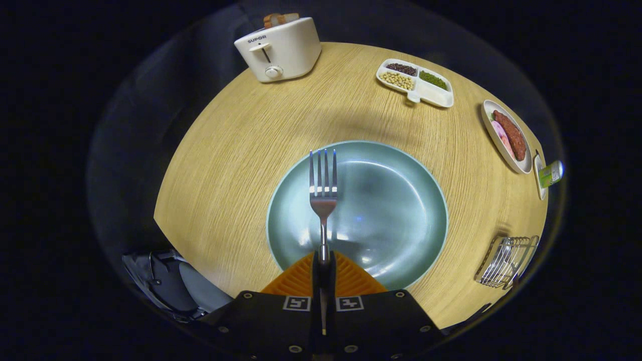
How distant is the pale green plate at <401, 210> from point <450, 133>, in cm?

18.5

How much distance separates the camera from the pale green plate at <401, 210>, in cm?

18.5

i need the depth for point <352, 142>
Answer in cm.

18.2

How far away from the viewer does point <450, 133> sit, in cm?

20.6

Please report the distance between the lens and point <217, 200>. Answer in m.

0.234

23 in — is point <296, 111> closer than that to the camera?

Yes

